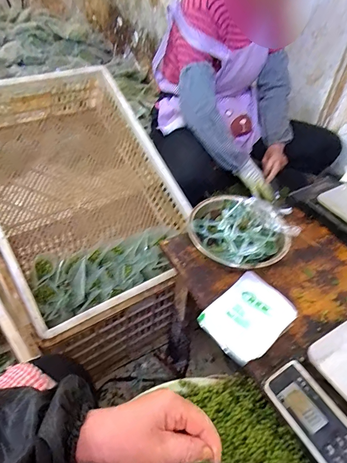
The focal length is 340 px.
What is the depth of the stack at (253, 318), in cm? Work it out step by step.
Edge pixels: (220, 348), (277, 290)
Actual span: about 13.5 cm
Apparent span = sqrt((277 - 220)^2 + (348 - 290)^2) = 81 px
Distance = focal length * actual span / apparent span = 340 * 13.5 / 81 = 56.7 cm
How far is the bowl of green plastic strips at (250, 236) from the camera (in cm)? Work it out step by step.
Edge pixels: (187, 230), (300, 230)
Actual span: about 22.4 cm
Apparent span = 300 - 187 = 113 px
Distance = focal length * actual span / apparent span = 340 * 22.4 / 113 = 67.4 cm
